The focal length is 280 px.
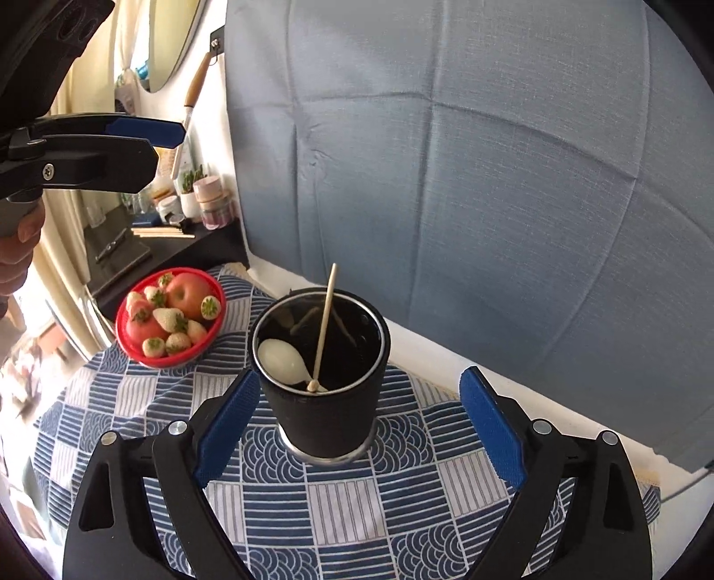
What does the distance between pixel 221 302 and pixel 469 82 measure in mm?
394

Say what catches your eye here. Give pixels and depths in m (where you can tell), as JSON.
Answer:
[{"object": "black cup", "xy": [324, 379]}, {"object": "white spoon", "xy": [284, 359], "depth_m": 0.205}, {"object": "red fruit bowl", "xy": [172, 312], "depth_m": 0.291}]

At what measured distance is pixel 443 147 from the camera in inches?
8.89

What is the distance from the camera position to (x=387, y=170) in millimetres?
277

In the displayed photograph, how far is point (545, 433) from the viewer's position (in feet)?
0.206

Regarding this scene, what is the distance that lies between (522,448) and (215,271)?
555 millimetres

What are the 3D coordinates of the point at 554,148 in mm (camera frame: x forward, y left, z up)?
(163, -170, 126)

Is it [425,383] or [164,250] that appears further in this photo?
[164,250]

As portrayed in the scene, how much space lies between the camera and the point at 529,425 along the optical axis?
0.224ft

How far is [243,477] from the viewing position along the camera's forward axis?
237 millimetres

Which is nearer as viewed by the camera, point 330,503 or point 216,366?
point 330,503

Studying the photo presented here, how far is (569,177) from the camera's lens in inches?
6.59

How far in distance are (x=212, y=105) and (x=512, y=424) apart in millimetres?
608

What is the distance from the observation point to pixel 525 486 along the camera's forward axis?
4.6cm

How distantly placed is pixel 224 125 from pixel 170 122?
1.203 feet

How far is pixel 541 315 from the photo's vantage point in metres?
0.254

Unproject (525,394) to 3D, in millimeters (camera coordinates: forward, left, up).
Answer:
(318, -239, -138)

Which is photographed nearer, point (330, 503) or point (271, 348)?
point (271, 348)
